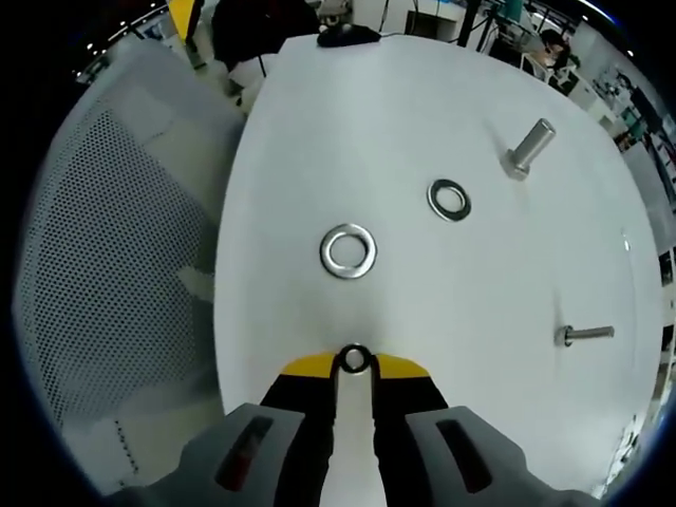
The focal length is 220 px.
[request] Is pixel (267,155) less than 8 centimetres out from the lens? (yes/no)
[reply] no
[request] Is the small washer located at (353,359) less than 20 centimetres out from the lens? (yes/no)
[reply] yes
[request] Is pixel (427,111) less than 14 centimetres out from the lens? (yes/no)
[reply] no
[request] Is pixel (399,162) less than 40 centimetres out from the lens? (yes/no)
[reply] yes
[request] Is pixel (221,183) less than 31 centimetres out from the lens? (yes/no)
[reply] yes
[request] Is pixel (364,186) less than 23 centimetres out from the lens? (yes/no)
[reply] yes
